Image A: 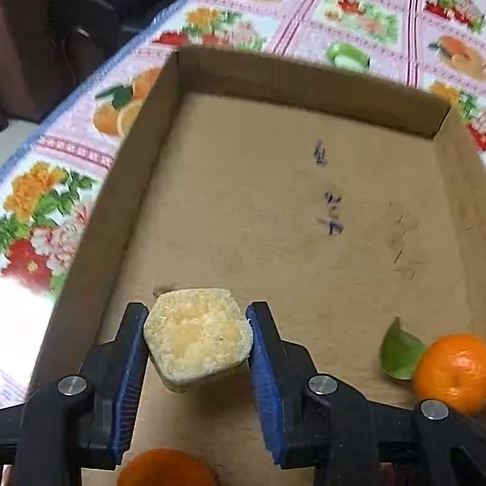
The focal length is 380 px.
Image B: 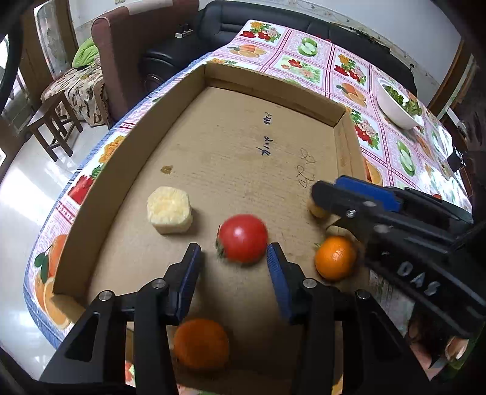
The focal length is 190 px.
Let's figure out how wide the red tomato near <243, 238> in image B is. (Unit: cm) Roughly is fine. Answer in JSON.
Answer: {"result_cm": 3}
